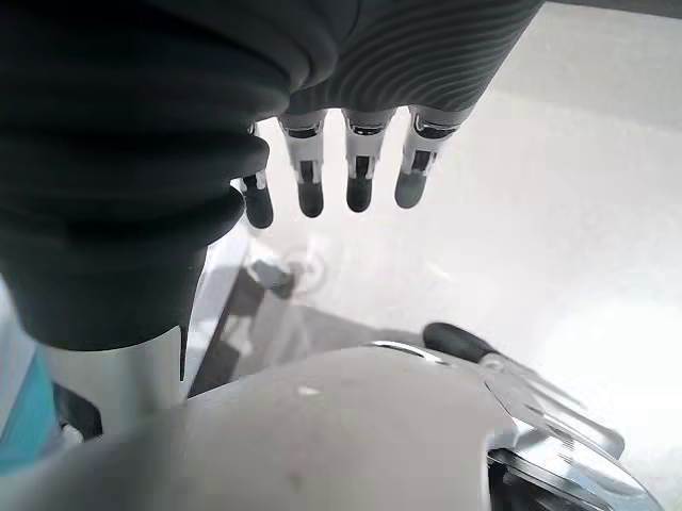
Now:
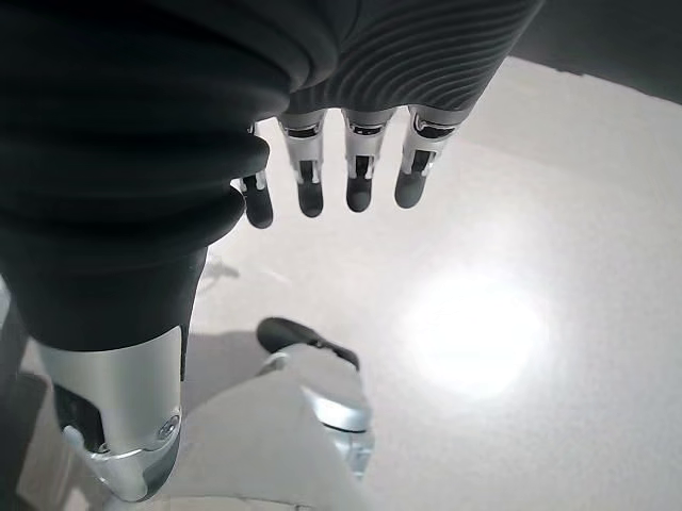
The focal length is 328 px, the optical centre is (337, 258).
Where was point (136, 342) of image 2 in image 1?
on the gripper
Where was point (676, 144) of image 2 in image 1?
out of view
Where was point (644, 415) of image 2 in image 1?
out of view
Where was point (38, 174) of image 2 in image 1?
on the gripper
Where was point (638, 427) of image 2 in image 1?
out of view
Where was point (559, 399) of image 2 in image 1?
out of view
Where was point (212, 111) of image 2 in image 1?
on the gripper
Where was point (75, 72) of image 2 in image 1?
on the gripper
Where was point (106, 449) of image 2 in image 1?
on the gripper
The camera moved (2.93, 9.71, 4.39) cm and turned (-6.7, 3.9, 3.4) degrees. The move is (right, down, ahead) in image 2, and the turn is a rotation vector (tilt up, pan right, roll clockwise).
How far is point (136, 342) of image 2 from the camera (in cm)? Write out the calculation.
Match in image 1: it moves with the camera, so can't triangulate
Depth by eye ≈ 5.4 cm
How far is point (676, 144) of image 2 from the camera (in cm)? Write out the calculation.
Match in image 1: out of view, so can't triangulate
Depth by eye ≈ 58.1 cm
